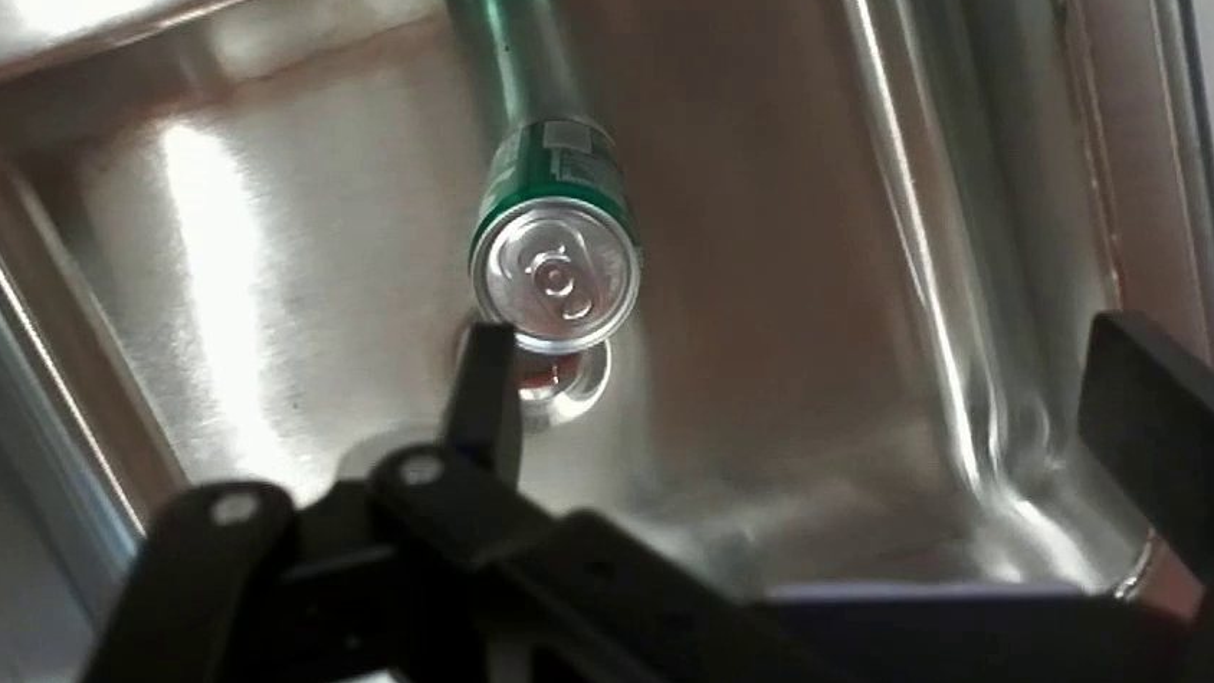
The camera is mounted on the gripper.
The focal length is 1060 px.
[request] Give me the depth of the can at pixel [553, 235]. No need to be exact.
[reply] Depth: 13 inches.
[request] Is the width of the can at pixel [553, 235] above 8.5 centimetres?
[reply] No
